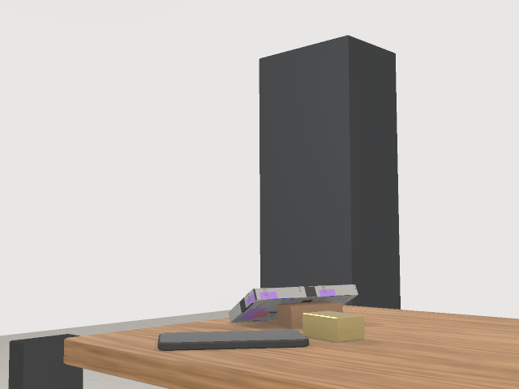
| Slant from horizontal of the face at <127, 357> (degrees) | 90 degrees |
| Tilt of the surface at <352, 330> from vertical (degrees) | 0 degrees |
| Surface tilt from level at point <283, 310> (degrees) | 90 degrees |
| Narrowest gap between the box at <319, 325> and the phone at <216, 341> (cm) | 1.0 centimeters |
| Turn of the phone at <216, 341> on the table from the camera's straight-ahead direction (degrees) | 83 degrees |
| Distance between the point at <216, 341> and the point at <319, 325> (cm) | 12.8 centimeters |
